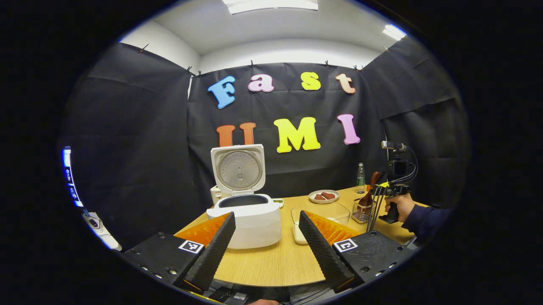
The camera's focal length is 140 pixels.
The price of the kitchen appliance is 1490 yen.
Q1. farther from camera: the spot at pixel (281,110) than the white rice cooker located at (250,212)?
A1. yes

Q2. Length of the straight line joining the spot at pixel (281,110) and the white rice cooker located at (250,212)?
A2. Around 89.5 centimetres.

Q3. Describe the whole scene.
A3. A wooden table stands in front of black cloth walls decorated with large colorful letters. On the table are a white appliance with its lid open, a plate and some other items. Orange-lined gripper jaws reach in from the bottom, and a person's hand holds a dark device on the right.

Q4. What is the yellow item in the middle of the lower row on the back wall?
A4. It is a large letter M.

Q5. I'd like to know the distance between the spot at pixel (387,165) and the spot at pixel (288,184).
A5. About 85.2 centimetres.

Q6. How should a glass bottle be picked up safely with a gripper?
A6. Close the gripper gently around its body and keep it upright while lifting.

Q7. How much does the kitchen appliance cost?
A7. It costs 1490 yen.

